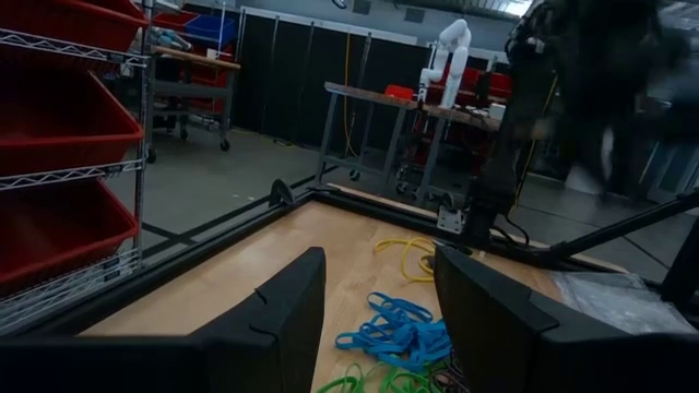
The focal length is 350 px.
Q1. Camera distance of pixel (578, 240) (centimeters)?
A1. 71.7 cm

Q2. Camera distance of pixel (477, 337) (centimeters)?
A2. 7.9 cm

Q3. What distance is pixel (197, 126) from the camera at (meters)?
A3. 4.775 m

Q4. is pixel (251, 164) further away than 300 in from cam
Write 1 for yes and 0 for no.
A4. 0

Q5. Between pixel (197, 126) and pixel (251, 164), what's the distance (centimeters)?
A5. 161.8 cm

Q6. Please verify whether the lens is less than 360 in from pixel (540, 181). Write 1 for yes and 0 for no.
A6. 1

